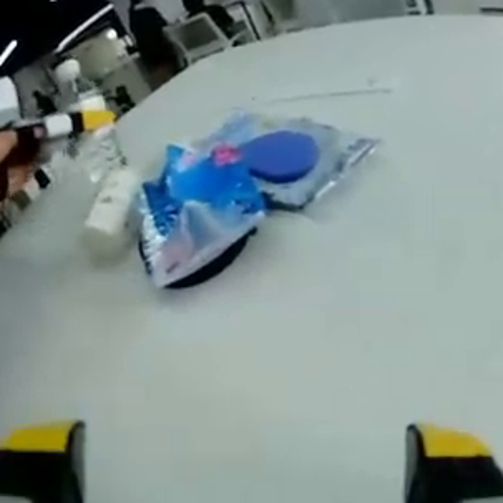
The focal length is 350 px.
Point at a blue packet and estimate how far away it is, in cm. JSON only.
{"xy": [203, 205], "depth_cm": 23.4}
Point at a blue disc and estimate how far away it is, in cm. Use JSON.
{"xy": [284, 155], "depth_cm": 33.2}
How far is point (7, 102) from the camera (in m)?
0.289
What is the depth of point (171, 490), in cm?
16.9
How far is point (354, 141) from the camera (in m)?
0.292
